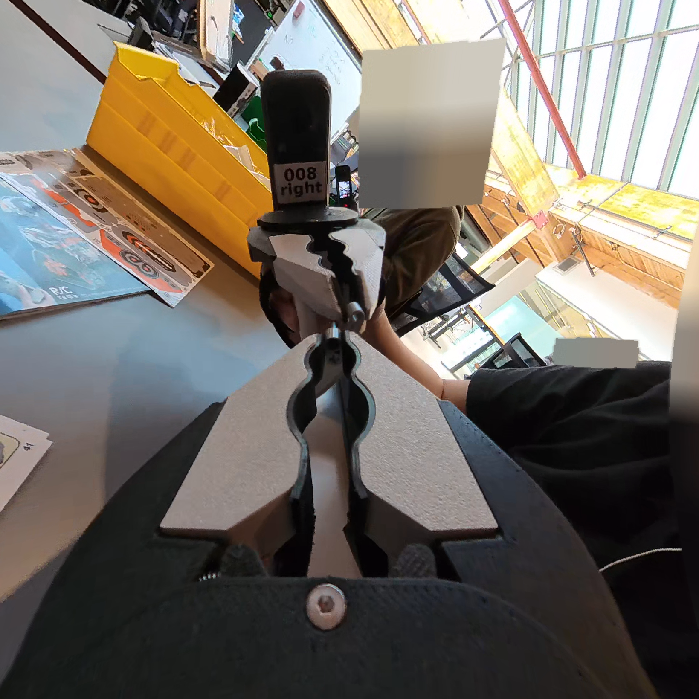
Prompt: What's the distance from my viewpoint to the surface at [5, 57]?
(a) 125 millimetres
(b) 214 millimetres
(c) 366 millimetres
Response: c

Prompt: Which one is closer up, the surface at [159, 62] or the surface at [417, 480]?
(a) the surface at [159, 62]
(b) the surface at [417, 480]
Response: b

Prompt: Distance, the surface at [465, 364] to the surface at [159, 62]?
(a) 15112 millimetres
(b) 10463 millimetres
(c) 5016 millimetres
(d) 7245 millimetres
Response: c

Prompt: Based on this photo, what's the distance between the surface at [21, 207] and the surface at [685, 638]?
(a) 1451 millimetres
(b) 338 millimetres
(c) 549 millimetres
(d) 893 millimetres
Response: c

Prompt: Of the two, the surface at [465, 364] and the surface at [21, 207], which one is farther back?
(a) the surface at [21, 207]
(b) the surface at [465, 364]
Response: b

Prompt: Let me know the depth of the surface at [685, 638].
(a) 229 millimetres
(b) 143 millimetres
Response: a

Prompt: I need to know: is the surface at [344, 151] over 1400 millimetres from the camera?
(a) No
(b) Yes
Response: b

